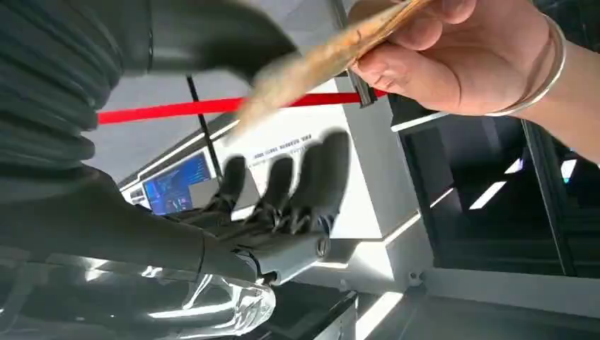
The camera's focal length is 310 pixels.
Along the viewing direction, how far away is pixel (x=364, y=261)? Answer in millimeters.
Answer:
3548 millimeters
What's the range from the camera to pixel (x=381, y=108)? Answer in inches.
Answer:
148.2 inches
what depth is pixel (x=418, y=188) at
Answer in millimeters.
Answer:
4025 millimeters
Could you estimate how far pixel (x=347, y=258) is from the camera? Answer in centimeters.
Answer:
372.6 centimeters
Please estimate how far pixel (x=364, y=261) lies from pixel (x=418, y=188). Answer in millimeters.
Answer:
1248 millimeters
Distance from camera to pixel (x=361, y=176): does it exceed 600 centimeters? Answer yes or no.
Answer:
No
